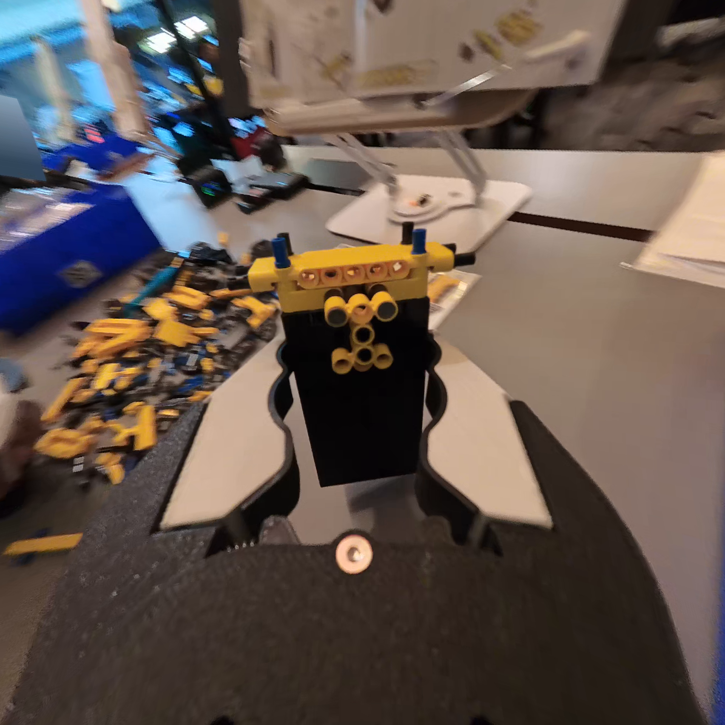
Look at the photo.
Which is at less depth: the point at (200, 65) or the tall black block at pixel (361, 412)?
the tall black block at pixel (361, 412)
What's the z-distance of the yellow beam assembly at pixel (349, 270) from the camera?
11 centimetres
Which of the point at (189, 110) and the point at (652, 522) is the camera farther from?
the point at (189, 110)
nearer the camera? the point at (721, 82) or the point at (174, 270)
the point at (174, 270)
the depth at the point at (102, 486)?
25 centimetres
